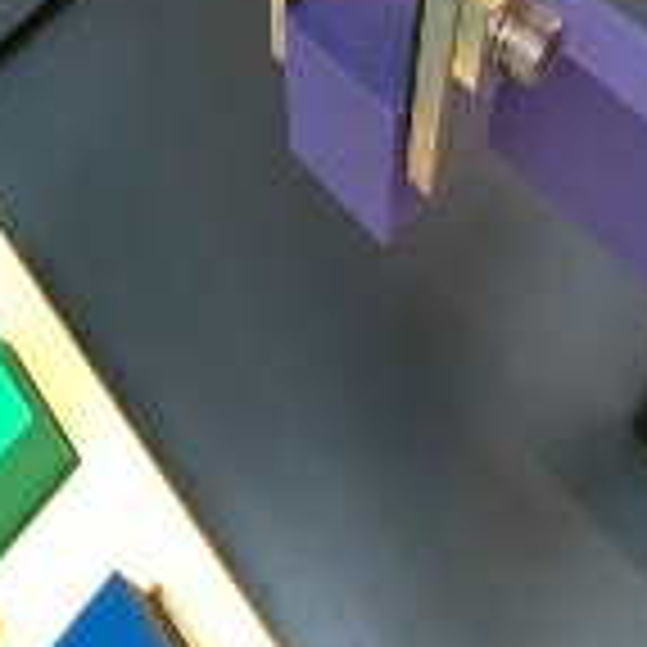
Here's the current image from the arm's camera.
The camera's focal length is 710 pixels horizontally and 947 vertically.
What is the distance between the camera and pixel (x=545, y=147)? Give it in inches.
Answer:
About 6.2 in
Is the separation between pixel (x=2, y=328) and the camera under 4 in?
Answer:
No
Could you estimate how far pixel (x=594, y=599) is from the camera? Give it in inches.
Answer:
About 9.1 in
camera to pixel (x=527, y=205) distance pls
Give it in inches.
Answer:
About 10.8 in
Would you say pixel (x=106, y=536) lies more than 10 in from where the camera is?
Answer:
No
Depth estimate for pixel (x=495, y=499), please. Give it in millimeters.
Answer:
About 242 mm
